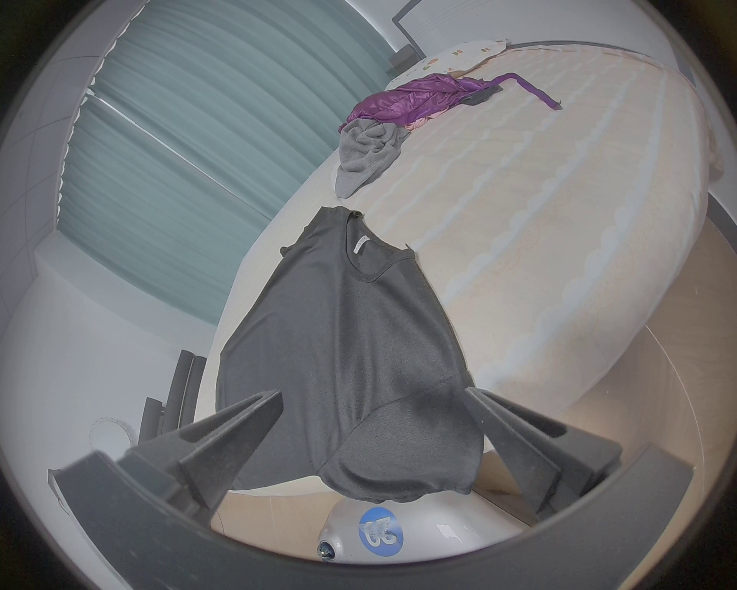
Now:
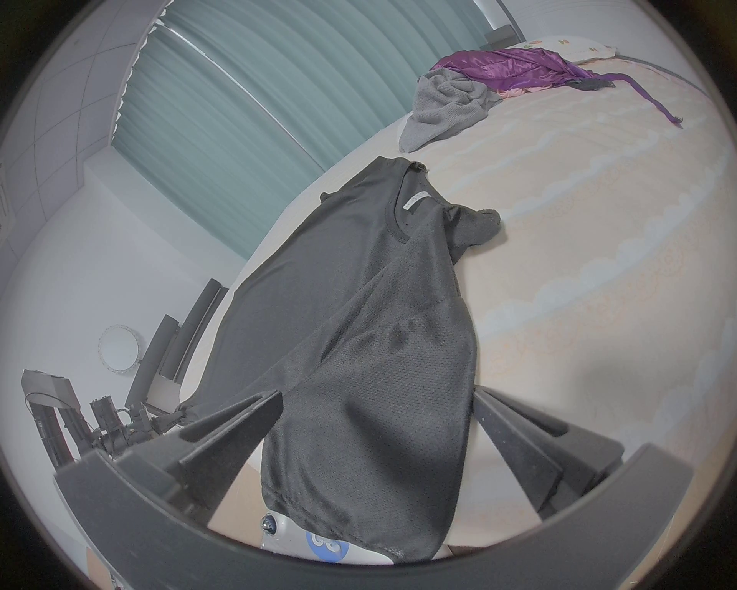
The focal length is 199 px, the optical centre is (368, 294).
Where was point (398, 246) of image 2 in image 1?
[359, 284]
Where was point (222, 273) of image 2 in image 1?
[192, 342]
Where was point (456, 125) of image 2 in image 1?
[377, 170]
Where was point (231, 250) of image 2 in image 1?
[195, 316]
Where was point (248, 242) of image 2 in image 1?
[209, 306]
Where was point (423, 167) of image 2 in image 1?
[359, 214]
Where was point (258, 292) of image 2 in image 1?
[248, 347]
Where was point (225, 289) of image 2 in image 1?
[200, 358]
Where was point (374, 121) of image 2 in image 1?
[303, 163]
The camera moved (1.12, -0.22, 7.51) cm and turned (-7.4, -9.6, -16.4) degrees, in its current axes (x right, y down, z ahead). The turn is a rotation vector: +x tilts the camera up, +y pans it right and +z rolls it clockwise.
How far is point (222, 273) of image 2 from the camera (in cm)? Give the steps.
Match in image 1: (192, 342)
Lens distortion: too large to triangulate
Depth by eye ≈ 210.4 cm
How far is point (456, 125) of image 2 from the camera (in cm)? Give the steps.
Match in image 1: (377, 170)
Lens distortion: too large to triangulate
Depth by eye ≈ 24.8 cm
